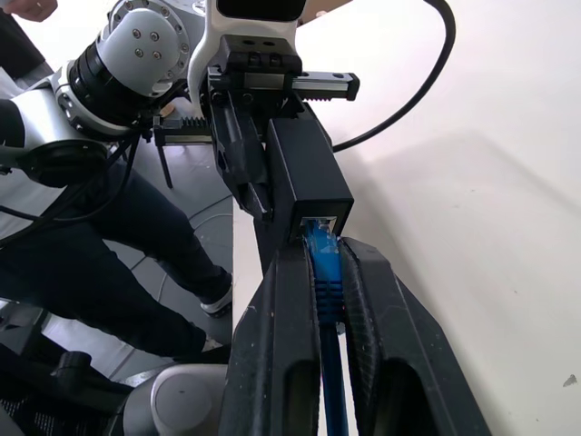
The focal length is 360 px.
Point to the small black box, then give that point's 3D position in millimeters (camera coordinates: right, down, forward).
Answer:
(308, 177), at (7, -12, 107)

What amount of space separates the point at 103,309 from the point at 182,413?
0.460 m

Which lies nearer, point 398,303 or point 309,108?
point 398,303

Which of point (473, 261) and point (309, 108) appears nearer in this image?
point (309, 108)

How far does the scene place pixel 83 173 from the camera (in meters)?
0.283

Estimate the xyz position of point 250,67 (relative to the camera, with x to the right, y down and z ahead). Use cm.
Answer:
(-1.5, -6.2, 14.8)

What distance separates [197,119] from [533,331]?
194mm

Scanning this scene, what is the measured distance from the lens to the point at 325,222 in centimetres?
10.9

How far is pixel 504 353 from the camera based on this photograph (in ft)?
0.553

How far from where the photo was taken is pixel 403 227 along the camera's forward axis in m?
0.242

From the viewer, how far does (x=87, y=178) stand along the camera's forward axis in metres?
0.293

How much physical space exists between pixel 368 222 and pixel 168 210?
0.663 m

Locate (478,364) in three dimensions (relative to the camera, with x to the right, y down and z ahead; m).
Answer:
(0.093, 0.070, 0.170)

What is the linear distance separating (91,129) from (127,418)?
30.0 cm

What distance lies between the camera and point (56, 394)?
1.792 ft

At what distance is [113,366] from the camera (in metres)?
1.111

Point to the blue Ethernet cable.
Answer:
(324, 272)

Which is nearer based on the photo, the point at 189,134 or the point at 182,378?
the point at 189,134

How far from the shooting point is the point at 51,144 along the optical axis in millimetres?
256
